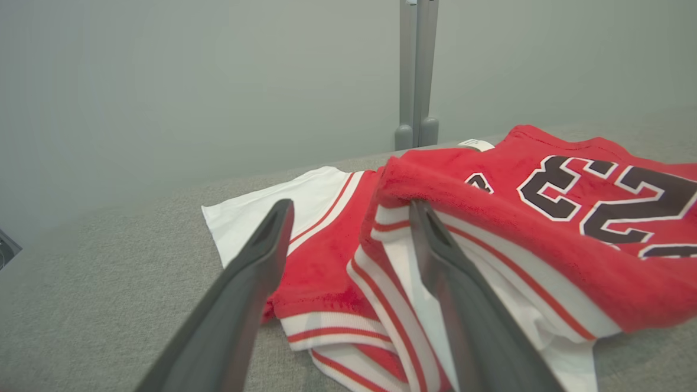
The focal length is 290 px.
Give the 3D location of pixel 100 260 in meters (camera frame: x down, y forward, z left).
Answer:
(0.056, 0.239, 0.215)

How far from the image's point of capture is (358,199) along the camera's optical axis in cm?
24.8

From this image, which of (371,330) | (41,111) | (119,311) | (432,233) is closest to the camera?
(432,233)

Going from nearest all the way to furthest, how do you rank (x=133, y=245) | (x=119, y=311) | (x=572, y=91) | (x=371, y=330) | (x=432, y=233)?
(x=432, y=233)
(x=371, y=330)
(x=119, y=311)
(x=133, y=245)
(x=572, y=91)

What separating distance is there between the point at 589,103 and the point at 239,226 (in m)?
0.823

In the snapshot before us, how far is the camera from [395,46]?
52.6 centimetres

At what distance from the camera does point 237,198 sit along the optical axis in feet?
0.935

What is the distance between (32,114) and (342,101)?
23.12 inches

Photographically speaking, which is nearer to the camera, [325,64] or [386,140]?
[325,64]

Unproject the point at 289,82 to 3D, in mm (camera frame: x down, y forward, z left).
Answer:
(-213, 535, 110)

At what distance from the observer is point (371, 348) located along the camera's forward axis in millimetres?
146

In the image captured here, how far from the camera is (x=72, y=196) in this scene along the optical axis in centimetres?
61.2

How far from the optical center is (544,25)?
21.46 inches

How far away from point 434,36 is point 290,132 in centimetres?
33.1

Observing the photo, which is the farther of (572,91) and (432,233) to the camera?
(572,91)

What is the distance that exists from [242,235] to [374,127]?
17.97 inches

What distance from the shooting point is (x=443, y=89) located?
0.603 m

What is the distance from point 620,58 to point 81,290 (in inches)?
38.39

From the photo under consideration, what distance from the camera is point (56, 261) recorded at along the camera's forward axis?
251 millimetres

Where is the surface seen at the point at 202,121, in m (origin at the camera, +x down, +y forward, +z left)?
(-0.146, 0.555, 0.286)

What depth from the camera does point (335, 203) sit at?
25.4 cm

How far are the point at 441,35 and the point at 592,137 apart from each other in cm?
33.3

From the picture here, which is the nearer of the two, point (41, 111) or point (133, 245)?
point (133, 245)
